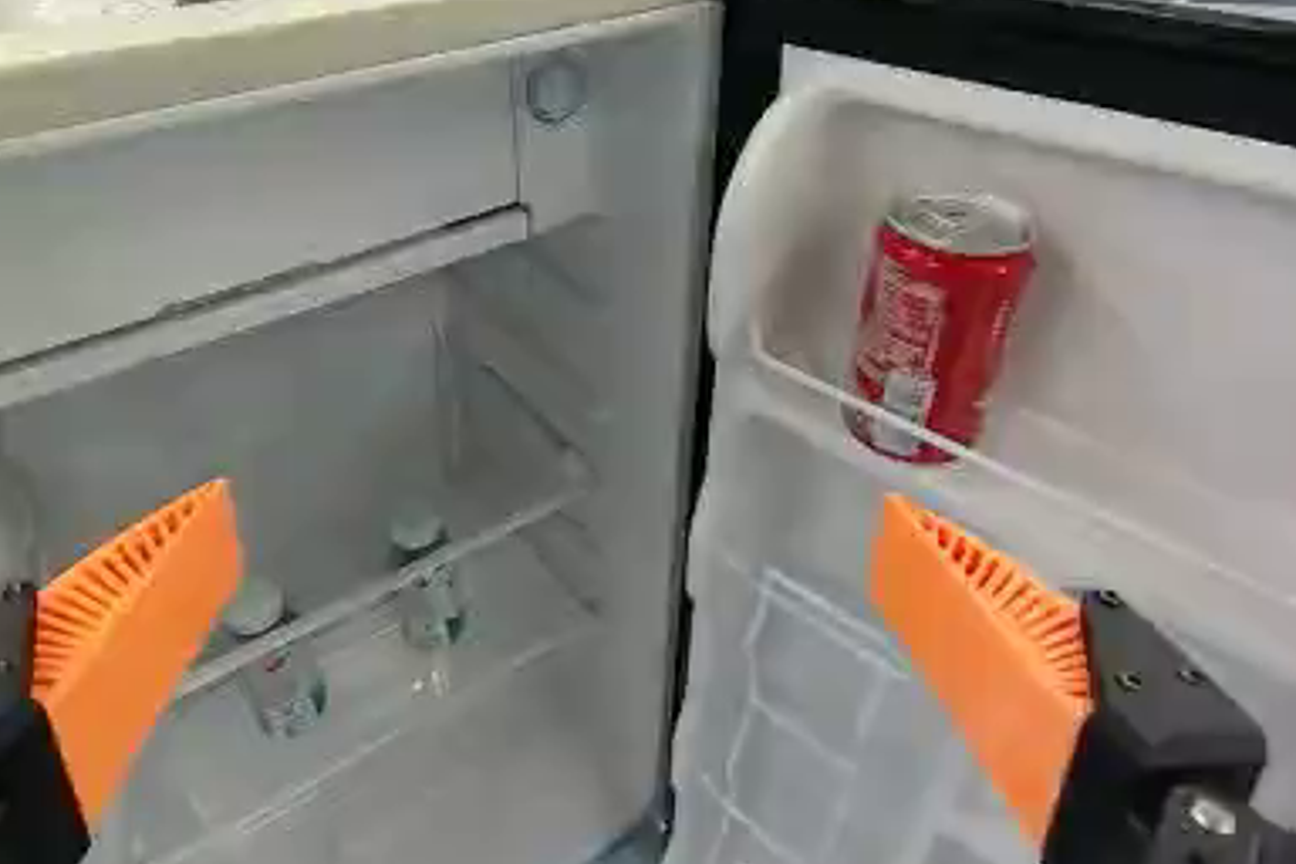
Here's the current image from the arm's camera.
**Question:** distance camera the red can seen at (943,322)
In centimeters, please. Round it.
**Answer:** It's about 30 centimeters away.

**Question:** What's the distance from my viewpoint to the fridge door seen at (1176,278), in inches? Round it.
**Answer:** 11 inches.

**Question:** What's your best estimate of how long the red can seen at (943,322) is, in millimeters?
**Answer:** Approximately 107 millimeters.

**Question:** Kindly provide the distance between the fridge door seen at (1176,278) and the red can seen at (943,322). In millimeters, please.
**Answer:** Around 81 millimeters.

